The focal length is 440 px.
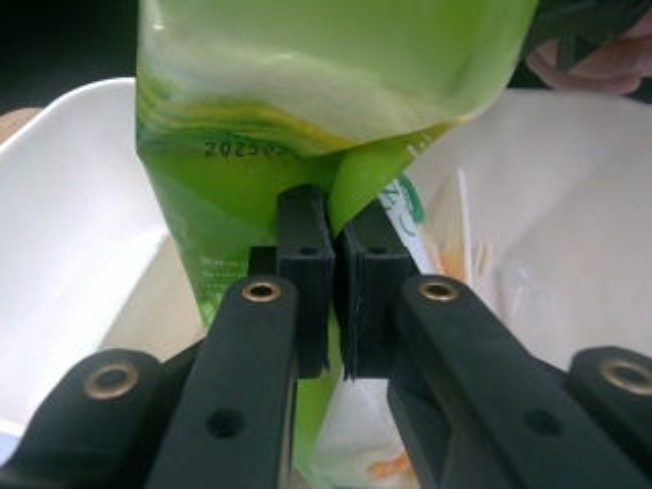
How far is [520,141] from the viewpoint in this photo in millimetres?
182

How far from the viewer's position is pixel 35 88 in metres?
1.072

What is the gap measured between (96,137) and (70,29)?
98.6 centimetres

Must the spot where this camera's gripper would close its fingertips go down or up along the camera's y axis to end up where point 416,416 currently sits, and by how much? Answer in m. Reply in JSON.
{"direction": "down", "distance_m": 0.034}

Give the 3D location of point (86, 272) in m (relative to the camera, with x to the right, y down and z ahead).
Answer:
(-0.118, 0.014, 0.210)

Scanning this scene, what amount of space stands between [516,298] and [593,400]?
0.167 metres

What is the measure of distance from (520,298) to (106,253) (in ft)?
0.678

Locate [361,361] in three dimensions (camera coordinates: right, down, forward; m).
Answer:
(0.007, 0.024, 0.089)

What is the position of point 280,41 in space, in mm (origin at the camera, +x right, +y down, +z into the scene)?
(-10, -42, 90)

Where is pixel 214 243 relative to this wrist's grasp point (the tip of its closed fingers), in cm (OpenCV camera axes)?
(-2.9, 0.4, 1.5)

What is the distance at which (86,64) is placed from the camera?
1.001 m

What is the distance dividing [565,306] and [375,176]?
148 mm

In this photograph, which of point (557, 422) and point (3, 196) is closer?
point (557, 422)

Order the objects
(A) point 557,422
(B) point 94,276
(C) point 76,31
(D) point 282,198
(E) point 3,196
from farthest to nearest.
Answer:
(C) point 76,31, (B) point 94,276, (E) point 3,196, (D) point 282,198, (A) point 557,422

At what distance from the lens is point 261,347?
6.2 cm

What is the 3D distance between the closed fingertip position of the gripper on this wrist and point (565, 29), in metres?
0.086

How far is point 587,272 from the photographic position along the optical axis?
189 millimetres

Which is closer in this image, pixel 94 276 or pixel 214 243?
pixel 214 243

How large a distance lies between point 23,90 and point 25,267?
1188 millimetres

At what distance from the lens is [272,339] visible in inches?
2.53

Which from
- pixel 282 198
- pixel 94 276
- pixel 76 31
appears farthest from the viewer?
pixel 76 31

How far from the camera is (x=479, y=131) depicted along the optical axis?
0.182 m

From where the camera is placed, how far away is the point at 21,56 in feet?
3.347

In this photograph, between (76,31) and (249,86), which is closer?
(249,86)

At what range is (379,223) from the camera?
0.097m

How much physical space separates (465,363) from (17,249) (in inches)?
7.19

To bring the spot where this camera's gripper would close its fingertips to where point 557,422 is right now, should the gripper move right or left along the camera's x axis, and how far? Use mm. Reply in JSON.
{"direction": "right", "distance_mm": 29}
